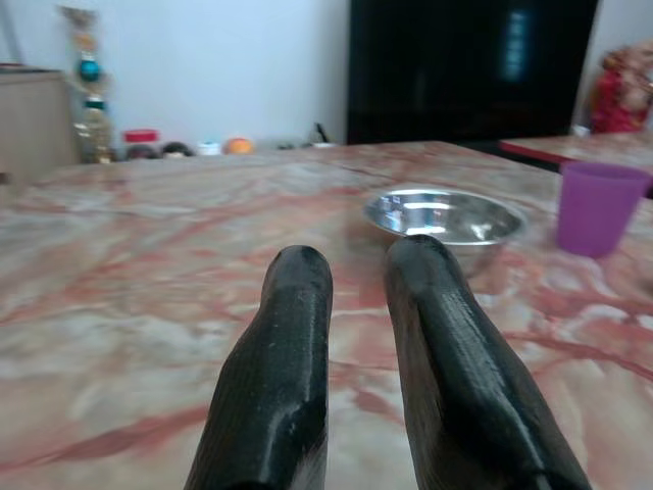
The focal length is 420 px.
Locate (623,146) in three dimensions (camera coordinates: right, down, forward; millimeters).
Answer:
(753, -249, 1037)

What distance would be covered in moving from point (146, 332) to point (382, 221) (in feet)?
0.75

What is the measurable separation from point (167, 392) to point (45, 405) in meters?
0.07

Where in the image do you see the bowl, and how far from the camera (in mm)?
[443,215], 427 mm

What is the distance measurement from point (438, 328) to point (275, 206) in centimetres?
50.0

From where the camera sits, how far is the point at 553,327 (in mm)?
300

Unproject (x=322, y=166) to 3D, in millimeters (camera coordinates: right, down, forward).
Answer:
(-13, -144, 768)

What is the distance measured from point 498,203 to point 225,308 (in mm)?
272

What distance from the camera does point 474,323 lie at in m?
0.07

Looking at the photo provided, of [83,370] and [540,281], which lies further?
[540,281]

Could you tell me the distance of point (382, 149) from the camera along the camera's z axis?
2.992ft

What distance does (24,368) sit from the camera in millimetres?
265

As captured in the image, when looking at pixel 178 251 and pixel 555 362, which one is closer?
pixel 555 362

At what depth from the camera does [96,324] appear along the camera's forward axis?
1.016ft

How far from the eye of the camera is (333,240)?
17.56 inches

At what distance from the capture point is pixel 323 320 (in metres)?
0.07

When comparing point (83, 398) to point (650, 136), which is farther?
point (650, 136)

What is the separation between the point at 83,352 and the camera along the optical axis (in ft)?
0.92
